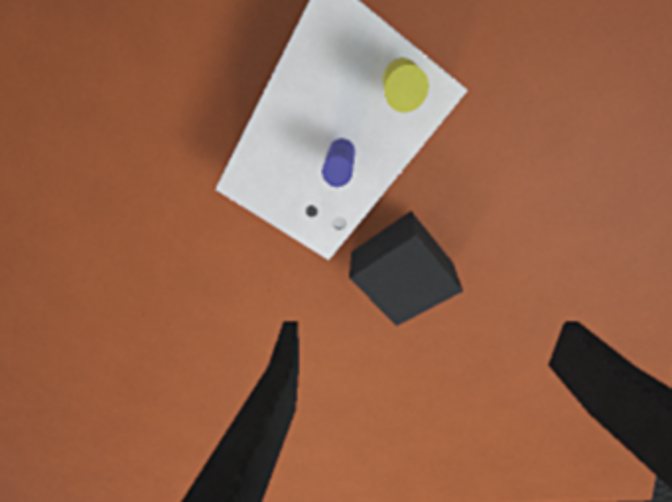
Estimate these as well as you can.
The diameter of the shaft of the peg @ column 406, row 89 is 2.3 cm.
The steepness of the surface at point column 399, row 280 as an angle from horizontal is 0 degrees.
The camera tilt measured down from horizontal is 59 degrees.
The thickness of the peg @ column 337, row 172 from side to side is 2.0 cm.
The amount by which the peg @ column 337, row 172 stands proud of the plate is 4.4 cm.
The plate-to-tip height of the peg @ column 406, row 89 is 5.0 cm.
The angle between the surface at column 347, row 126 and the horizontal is 1 degree.
